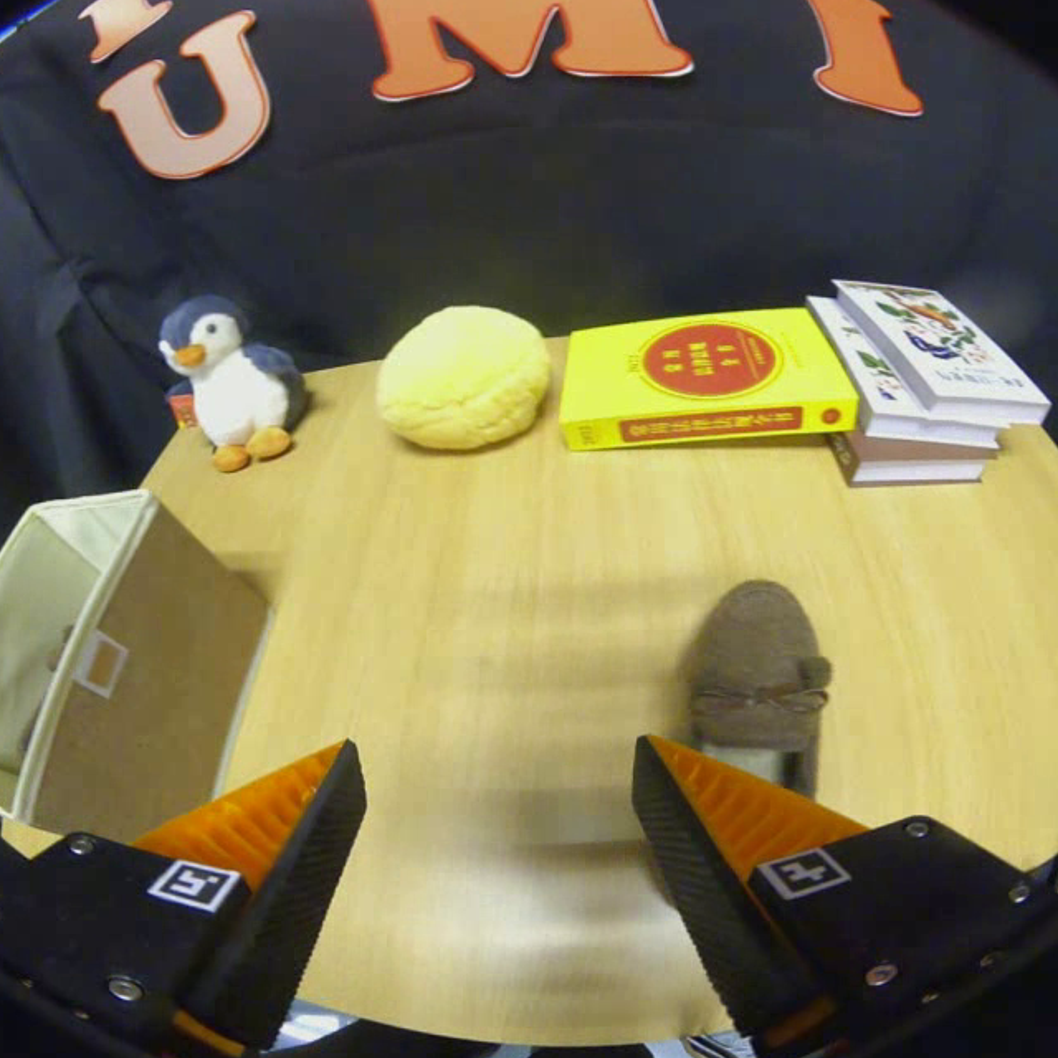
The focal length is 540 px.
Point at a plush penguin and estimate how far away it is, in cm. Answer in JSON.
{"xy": [232, 382], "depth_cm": 53.8}
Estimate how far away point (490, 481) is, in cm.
49.5
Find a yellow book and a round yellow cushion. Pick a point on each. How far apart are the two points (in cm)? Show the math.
Yellow book: at (703, 377), depth ≈ 45.1 cm
Round yellow cushion: at (463, 377), depth ≈ 45.5 cm
Offset across the image ≈ 21.7 cm
Depth offset = 45.5 - 45.1 = 0.4 cm
Total distance = √(offset across the image² + depth offset²) = √(21.7² + 0.4²) = 21.7 cm
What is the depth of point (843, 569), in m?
0.351
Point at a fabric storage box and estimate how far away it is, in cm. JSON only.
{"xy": [91, 668], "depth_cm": 24.7}
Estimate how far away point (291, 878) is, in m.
0.077
